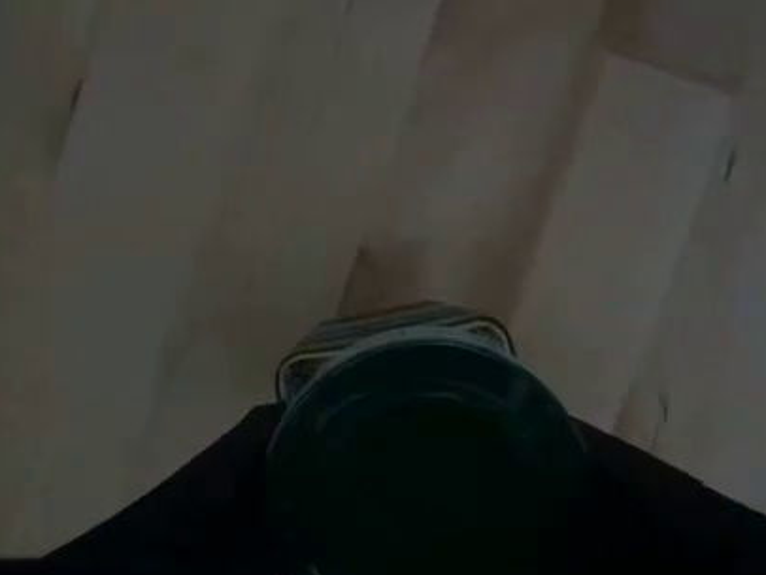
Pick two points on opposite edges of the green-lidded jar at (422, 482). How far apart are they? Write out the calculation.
True span ≈ 4.2 cm
Edge pixels: (266, 482), (582, 482)
Span in the image = 582 − 266 = 316 px
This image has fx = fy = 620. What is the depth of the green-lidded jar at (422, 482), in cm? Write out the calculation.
Depth = focal length × true span ÷ span in the image = 620 × 4.2 ÷ 316 = 8.2 cm
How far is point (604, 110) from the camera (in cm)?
18.1
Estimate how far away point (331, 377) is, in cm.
8.1
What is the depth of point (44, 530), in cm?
18.9
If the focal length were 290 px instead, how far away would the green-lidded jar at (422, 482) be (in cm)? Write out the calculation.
Depth = focal length × true span ÷ span in the image = 290 × 4.2 ÷ 316 = 3.9 cm
